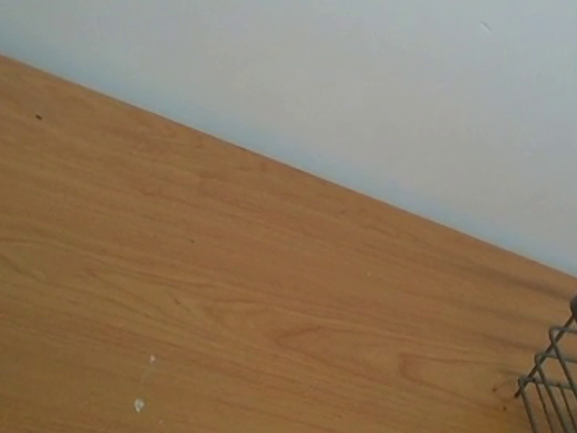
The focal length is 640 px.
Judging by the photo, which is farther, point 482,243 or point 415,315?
point 482,243

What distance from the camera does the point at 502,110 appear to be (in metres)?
0.59

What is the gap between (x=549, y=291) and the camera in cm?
67.2

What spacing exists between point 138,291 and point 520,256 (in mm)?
442

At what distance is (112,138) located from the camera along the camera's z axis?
0.53m

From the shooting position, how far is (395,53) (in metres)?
0.55

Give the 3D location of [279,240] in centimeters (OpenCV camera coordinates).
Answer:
(-0.7, 2.0, 53.4)

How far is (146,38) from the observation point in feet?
1.78

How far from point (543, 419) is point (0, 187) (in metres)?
0.46

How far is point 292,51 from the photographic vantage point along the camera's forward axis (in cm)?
55.0

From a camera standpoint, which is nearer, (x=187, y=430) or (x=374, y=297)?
(x=187, y=430)

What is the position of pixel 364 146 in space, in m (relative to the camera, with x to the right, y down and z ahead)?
(0.073, -0.065, 0.613)

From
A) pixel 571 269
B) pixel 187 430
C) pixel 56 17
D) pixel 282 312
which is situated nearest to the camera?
pixel 187 430

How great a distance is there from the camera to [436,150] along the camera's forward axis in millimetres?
616

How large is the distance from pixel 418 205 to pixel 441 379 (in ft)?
0.69

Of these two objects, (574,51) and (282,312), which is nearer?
(282,312)

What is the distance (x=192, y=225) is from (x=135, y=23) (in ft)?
0.57

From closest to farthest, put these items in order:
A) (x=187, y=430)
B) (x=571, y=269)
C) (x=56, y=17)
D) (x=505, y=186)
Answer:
(x=187, y=430) → (x=56, y=17) → (x=505, y=186) → (x=571, y=269)

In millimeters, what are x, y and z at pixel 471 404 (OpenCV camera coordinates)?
(146, 150, 499)

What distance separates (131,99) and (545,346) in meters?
0.45

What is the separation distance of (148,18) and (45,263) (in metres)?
0.23

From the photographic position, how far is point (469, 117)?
592mm

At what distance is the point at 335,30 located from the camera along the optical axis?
53.8 centimetres
